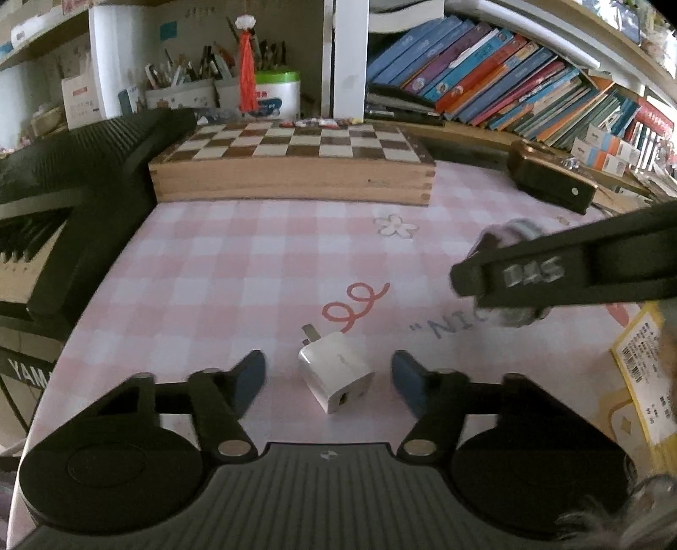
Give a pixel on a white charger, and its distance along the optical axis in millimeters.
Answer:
[336,372], 138 millimeters

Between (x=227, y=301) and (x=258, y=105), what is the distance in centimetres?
34.1

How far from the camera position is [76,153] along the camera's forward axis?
309 mm

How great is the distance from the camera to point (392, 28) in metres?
0.312

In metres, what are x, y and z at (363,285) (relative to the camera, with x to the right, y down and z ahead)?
(0.025, 0.002, 0.214)

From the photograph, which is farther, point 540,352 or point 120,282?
point 120,282

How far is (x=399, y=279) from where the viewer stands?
0.721 ft

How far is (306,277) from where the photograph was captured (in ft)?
0.715

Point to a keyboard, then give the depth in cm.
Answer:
(75, 178), 27.4 cm

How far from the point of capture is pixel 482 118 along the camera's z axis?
427 mm

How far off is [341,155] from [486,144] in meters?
0.277

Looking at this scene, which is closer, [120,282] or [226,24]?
[120,282]

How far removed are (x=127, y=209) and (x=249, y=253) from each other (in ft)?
0.462

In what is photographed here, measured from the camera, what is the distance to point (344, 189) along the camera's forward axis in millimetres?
284

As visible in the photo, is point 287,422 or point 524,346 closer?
point 287,422

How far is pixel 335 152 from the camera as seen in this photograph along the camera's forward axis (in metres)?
0.274

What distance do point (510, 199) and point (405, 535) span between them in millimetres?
388

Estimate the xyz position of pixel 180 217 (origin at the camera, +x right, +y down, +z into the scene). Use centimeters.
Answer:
(-13.7, -6.1, 27.2)

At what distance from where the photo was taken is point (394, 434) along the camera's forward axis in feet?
0.455
